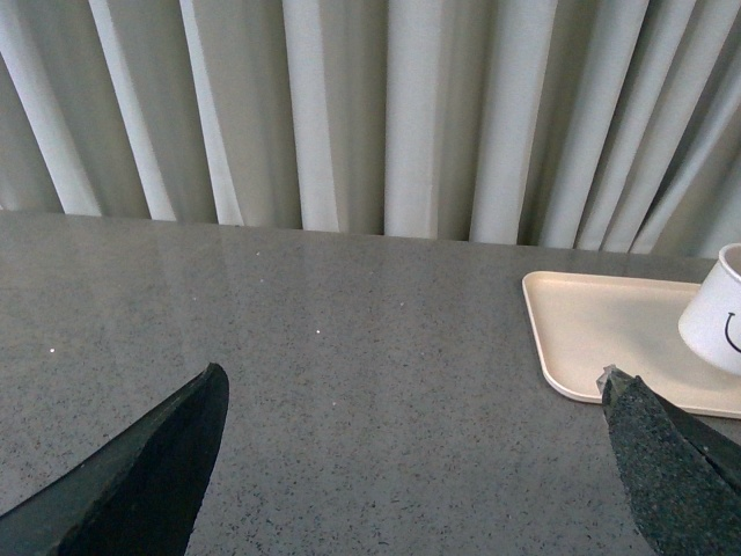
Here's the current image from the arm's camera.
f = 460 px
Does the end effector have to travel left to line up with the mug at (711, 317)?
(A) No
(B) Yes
A
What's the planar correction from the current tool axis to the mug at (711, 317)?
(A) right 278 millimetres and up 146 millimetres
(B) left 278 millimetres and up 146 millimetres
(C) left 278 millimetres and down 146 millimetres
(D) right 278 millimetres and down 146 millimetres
D
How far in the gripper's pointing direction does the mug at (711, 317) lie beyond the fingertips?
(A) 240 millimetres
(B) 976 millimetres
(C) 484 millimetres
A
